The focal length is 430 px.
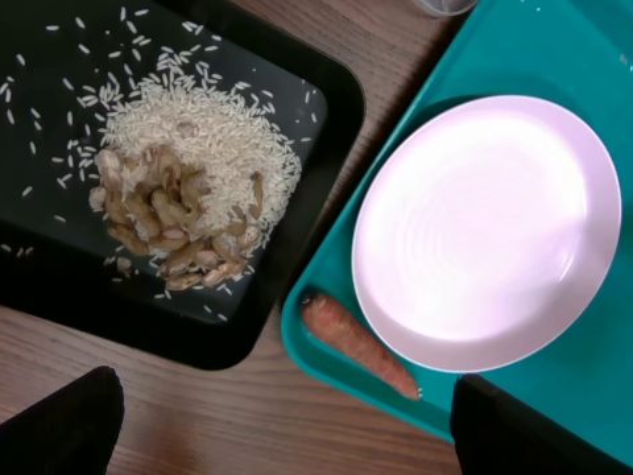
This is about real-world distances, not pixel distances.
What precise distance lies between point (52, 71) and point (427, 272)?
0.841 ft

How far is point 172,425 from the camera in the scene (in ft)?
0.979

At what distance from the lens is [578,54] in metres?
0.281

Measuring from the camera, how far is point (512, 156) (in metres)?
0.286

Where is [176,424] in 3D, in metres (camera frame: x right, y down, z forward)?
(-0.101, 0.134, 0.299)

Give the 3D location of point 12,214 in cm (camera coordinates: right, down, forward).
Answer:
(-17.6, -1.3, 23.5)

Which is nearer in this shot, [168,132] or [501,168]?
[168,132]

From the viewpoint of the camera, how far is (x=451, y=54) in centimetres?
24.9

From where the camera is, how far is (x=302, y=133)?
0.843 feet

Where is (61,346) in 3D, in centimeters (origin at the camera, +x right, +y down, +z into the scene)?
(-16.5, 7.1, 26.5)

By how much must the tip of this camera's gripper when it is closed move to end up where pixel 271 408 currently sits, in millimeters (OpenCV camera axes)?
(-26, 91, 216)

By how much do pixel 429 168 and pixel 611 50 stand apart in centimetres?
14.1

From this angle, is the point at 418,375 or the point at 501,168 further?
the point at 418,375

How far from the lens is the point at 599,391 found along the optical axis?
368 millimetres

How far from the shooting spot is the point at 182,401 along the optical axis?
295 mm

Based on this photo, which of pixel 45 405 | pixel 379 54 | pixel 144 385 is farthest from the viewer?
pixel 144 385

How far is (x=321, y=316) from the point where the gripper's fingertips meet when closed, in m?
0.172

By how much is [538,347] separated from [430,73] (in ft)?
0.688

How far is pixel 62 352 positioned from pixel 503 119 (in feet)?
1.042

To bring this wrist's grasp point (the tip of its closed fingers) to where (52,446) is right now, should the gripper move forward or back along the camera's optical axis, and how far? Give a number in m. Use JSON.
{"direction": "back", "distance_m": 0.029}

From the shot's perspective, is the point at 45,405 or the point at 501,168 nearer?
the point at 45,405

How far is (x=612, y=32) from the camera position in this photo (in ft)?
0.914

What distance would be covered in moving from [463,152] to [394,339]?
0.131 m

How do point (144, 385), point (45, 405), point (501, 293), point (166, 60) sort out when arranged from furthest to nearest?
point (501, 293) > point (144, 385) > point (166, 60) > point (45, 405)

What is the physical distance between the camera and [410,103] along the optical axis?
0.821ft

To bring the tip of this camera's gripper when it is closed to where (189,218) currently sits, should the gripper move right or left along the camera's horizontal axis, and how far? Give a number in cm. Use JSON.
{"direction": "left", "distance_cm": 6.4}

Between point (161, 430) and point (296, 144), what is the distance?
22.1 cm
